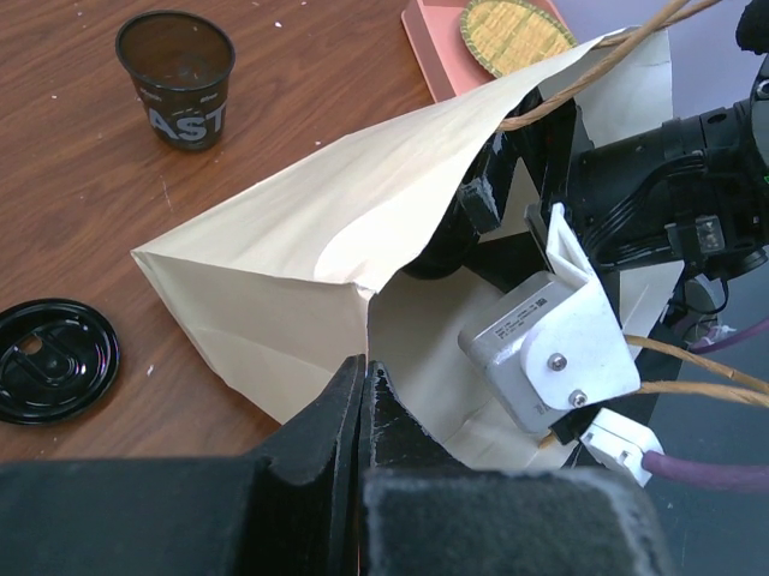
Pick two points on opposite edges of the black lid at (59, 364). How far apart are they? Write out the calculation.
Physical span ~ 8.6 cm
Edge pixels: (59, 299), (59, 420)
Apparent span = 420 - 299 = 121 px
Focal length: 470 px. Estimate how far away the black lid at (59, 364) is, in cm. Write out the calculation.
Distance = focal length * physical span / apparent span = 470 * 8.6 / 121 = 33.4 cm
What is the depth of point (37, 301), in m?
0.33
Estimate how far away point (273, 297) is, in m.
0.17
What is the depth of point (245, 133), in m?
0.47
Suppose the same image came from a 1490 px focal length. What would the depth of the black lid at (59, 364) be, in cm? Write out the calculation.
Distance = focal length * physical span / apparent span = 1490 * 8.6 / 121 = 105.9 cm
